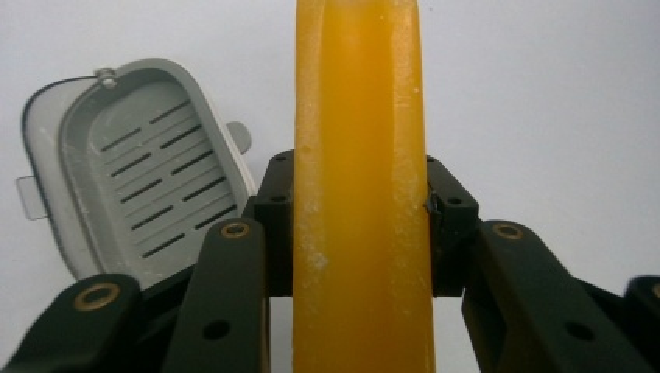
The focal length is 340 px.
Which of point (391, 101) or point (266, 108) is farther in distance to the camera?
point (266, 108)

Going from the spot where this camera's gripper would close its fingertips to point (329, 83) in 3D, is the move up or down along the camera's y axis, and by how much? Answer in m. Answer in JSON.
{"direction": "up", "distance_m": 0.021}

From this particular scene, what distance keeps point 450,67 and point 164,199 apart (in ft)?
0.750

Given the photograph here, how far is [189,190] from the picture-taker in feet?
0.579

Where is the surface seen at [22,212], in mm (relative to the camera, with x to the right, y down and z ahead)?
(-179, 15, 195)

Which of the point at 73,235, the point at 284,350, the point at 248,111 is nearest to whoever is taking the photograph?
the point at 73,235

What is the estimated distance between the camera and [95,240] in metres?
0.167

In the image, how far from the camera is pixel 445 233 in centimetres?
7.9

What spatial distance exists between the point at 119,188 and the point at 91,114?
45mm

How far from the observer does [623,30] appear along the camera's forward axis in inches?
12.00

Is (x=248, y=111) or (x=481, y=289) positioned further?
(x=248, y=111)

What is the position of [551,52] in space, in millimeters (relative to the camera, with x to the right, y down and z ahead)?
(189, -115, 286)

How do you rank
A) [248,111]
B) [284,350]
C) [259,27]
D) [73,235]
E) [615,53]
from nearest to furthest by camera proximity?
[73,235] → [284,350] → [248,111] → [259,27] → [615,53]

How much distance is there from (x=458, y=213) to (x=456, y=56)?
235mm

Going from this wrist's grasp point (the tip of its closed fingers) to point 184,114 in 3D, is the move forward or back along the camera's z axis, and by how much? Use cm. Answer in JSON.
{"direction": "forward", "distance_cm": 7.4}

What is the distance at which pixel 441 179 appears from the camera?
0.092 m

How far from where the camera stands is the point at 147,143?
18.3cm

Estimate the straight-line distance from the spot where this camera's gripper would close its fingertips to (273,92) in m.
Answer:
0.153

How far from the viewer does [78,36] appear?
9.07 inches

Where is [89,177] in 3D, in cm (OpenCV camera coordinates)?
(-13.0, -0.5, 18.1)

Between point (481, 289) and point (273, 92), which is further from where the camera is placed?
point (273, 92)

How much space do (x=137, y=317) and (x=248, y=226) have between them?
0.093ft

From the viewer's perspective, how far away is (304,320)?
0.077 m

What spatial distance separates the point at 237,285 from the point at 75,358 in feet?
0.079

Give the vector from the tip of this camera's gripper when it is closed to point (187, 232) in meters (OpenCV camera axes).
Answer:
(-0.078, 0.028, 0.065)

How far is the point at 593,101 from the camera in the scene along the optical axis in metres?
0.277
